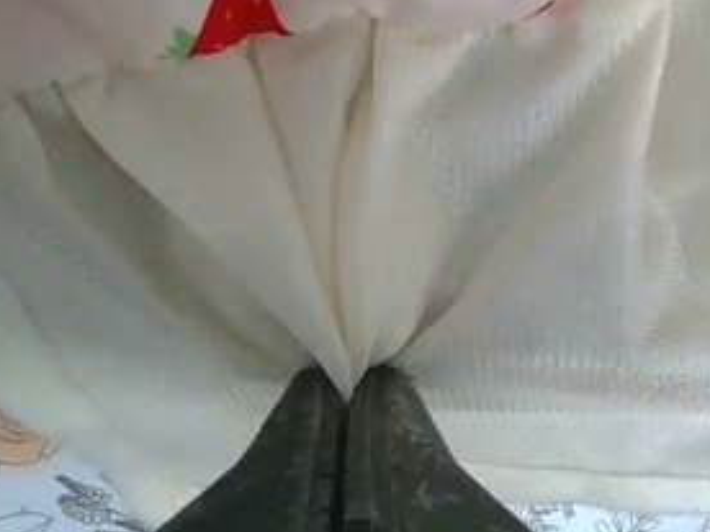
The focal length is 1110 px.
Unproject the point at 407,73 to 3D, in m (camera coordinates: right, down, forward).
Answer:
(0.006, -0.024, 0.135)

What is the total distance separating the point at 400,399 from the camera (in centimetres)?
12.4

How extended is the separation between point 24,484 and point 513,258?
18.0 centimetres

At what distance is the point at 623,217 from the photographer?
0.134 m

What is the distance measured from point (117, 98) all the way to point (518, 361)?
0.060 metres

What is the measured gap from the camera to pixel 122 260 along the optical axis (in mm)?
141

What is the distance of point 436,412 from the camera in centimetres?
13.6

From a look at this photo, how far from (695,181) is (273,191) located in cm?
5.3

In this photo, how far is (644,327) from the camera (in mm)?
135

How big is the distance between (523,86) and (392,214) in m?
0.022

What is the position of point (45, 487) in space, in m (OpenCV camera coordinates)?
(-0.076, 0.055, 0.274)

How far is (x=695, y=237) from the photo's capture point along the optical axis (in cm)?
13.9

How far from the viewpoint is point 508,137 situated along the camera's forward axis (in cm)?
13.5

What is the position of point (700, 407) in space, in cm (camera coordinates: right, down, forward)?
(4.4, 1.8, 13.9)

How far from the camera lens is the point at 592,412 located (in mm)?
137

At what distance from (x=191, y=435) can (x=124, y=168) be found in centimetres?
3.6

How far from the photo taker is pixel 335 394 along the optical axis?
12.8 cm
